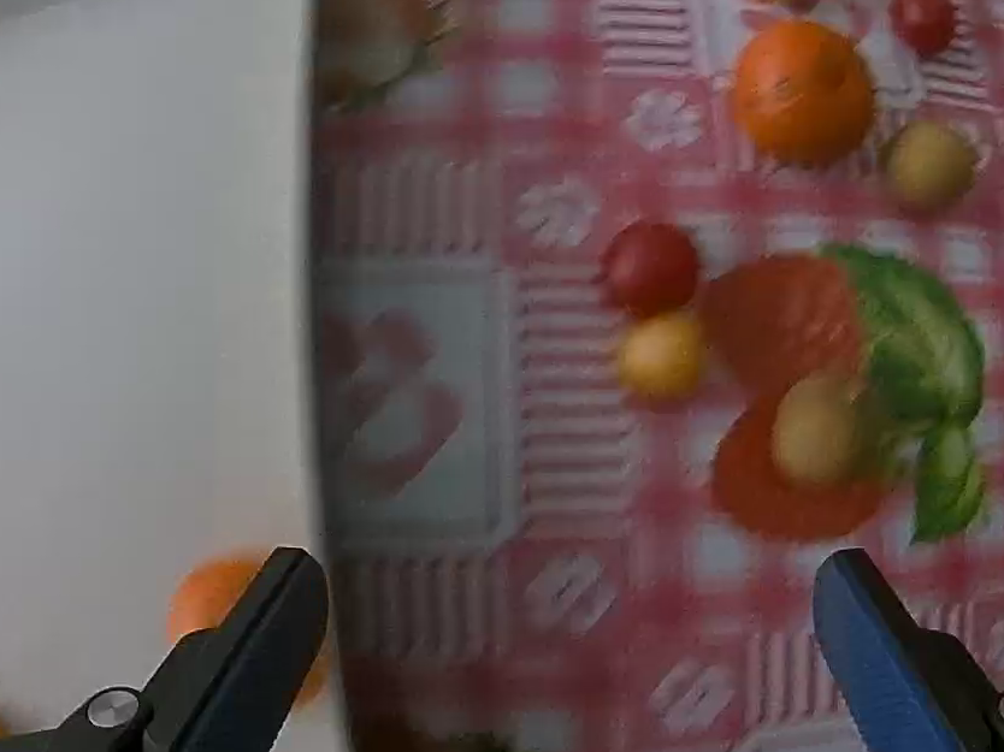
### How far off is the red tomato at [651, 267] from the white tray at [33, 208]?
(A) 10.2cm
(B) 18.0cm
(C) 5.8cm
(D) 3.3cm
(B)

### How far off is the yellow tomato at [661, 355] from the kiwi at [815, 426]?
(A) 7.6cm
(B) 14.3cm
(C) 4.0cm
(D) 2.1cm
(C)

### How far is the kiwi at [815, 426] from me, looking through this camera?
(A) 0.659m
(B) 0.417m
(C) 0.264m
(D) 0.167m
(D)

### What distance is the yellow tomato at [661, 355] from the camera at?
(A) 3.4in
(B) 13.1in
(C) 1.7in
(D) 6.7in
(D)

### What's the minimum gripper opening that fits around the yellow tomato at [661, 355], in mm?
22mm

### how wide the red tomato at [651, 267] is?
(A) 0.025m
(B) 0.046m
(A)

